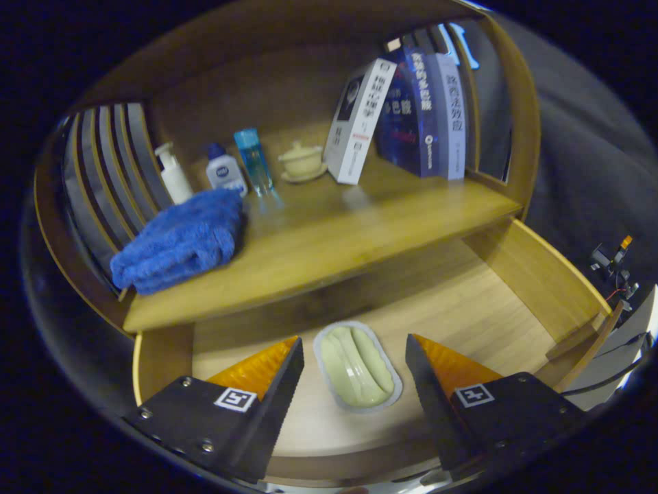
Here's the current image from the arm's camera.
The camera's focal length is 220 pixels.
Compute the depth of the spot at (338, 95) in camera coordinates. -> Estimated at 36.1 centimetres.
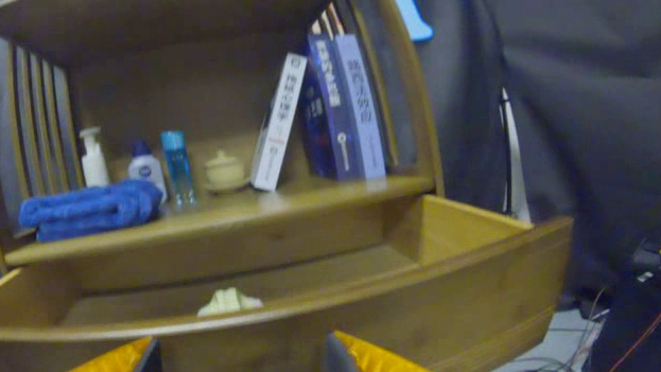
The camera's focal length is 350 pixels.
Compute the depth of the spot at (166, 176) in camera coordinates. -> Estimated at 61.3 centimetres.
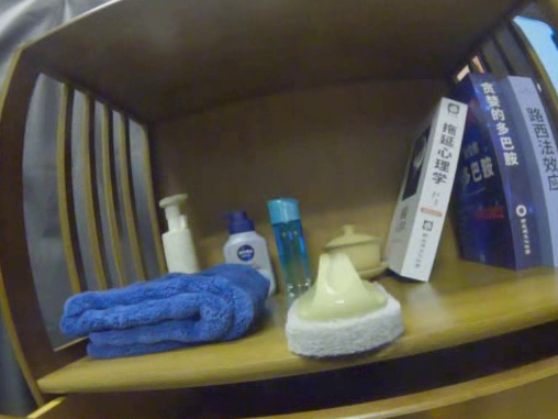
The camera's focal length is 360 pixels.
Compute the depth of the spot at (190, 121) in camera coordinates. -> Estimated at 59.7 centimetres.
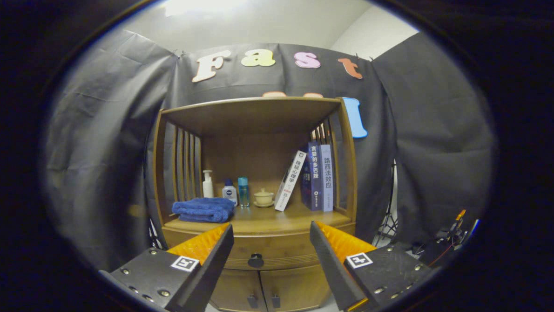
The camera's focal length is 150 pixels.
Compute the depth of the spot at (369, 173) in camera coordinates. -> Estimated at 79.7 centimetres.
